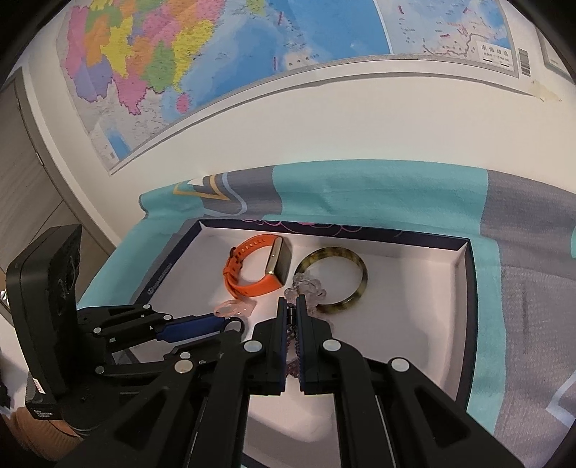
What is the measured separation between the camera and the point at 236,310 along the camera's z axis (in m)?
0.18

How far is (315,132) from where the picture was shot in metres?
0.22

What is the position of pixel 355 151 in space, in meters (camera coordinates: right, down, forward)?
(0.072, -0.107, 0.218)

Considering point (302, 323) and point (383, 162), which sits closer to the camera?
point (302, 323)

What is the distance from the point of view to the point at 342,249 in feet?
0.61

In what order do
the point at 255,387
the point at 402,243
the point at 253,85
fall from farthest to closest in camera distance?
the point at 253,85 → the point at 402,243 → the point at 255,387

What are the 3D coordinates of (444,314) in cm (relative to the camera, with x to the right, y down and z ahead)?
(11.3, 4.8, 12.7)

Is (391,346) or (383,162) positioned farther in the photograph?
(383,162)

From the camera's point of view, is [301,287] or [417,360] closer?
[417,360]

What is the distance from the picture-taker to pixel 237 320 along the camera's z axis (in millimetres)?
179

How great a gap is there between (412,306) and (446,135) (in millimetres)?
168

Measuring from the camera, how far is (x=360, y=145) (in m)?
0.21

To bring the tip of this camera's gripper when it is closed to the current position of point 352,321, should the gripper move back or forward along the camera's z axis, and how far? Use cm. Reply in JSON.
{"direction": "forward", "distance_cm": 2.2}

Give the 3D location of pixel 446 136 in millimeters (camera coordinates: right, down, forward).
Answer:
(154, -111, 155)

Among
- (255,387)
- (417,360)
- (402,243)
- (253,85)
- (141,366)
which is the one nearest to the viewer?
(255,387)

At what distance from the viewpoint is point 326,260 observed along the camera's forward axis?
7.69 inches

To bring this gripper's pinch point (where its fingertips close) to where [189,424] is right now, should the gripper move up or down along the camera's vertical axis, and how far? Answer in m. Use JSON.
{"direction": "down", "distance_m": 0.018}

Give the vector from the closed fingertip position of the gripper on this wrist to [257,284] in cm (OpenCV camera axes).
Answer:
(-2.8, -0.7, 5.1)

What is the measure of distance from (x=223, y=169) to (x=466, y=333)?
0.36 m

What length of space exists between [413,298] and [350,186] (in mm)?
139

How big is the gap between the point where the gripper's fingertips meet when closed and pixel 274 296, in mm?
61

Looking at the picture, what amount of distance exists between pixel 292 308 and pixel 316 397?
6.7 centimetres

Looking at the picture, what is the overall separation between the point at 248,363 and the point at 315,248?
145 mm

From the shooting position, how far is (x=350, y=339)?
0.466 ft

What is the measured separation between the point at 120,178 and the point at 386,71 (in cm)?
70.6

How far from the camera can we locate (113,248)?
3.624 ft

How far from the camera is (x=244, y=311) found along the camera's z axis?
0.18m
